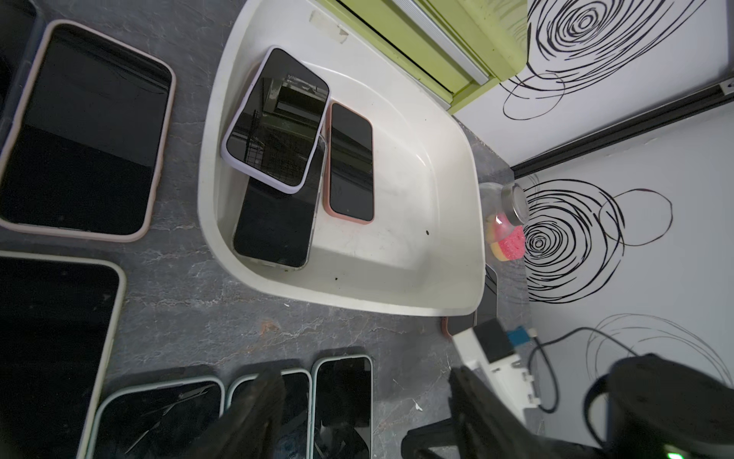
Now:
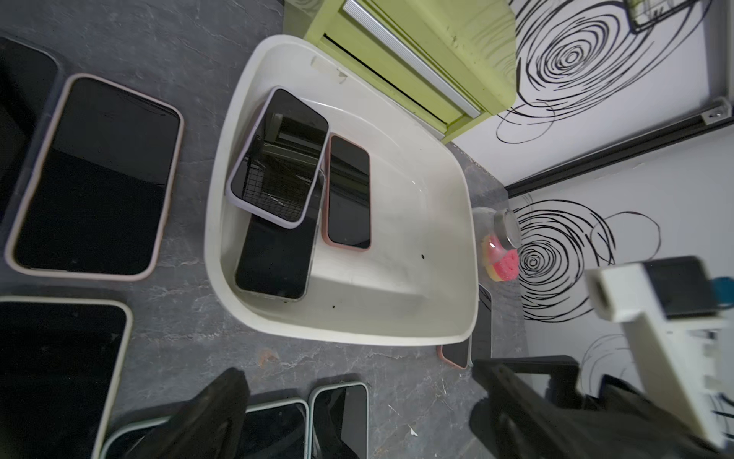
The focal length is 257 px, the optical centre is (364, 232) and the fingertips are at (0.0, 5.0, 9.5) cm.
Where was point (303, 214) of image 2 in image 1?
[304, 178]
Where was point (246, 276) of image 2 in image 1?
[245, 242]
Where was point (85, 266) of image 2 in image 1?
[73, 224]
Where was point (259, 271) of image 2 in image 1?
[258, 236]
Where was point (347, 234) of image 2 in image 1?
[349, 206]
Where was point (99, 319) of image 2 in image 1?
[91, 279]
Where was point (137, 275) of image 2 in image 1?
[130, 236]
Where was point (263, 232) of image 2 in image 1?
[262, 198]
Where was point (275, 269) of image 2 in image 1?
[275, 236]
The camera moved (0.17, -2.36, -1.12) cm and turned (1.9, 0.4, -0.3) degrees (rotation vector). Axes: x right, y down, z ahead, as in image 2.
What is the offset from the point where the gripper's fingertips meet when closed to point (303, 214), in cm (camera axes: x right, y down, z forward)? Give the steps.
Same point in image 1: (304, 178)
Lens distortion: small, but non-square pixels can throw off triangulation
Depth by eye ≈ 27.0 cm
Right of the camera = (x − centre x) × depth ÷ focal length = (303 − 364) × 27.0 ÷ 257 = -6.4 cm
Down from the camera = (y − centre y) × depth ÷ focal length = (214 − 232) × 27.0 ÷ 257 = -1.9 cm
From the fingertips = (right, down, depth) − fingertips = (-6.4, -1.9, 27.0) − (0.0, 5.0, 9.5) = (-6.4, -6.9, 17.5) cm
If I closed now, would that point be between the fingertips? no
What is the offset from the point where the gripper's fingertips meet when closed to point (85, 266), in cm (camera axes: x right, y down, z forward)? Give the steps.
Same point in image 1: (73, 224)
Lens distortion: small
Corrected for the turn = (73, 224) rotated by (-1.9, -0.4, 0.3) degrees = (69, 231)
Shift in y = 231 − 266 = -35 px
Pixels from centre = 231 − 232 = -1 px
Depth = (focal length × move down − pixels from centre × move ahead) ÷ shift = (257 × (-2.36) − (-1) × (-1.12)) ÷ (-35) = (-606.52 − 1.12) ÷ (-35) = -607.64 ÷ (-35) = 17.4 cm
Right of the camera ≈ -19.0 cm
Down from the camera ≈ 2.2 cm
From the fingertips = (right, down, depth) − fingertips = (-19.0, 2.2, 17.4) − (0.0, 5.0, 9.5) = (-19.0, -2.8, 7.9) cm
If I closed now, would that point be between the fingertips? no
